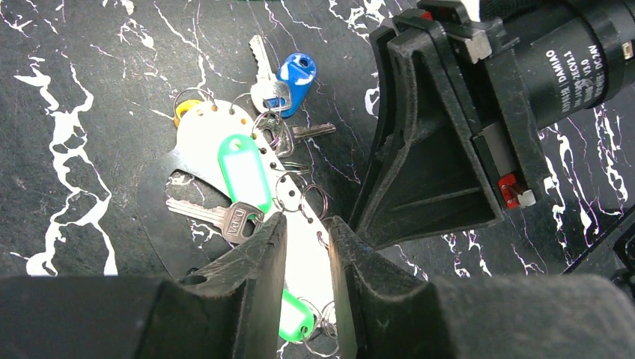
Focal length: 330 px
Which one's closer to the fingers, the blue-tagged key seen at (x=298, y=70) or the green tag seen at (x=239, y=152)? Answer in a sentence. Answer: It would be the green tag.
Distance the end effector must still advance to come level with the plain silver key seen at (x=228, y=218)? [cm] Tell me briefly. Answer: 1.8 cm in the pointing direction.
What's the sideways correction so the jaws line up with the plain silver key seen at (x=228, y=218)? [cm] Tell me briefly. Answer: From here, 4.4 cm left.
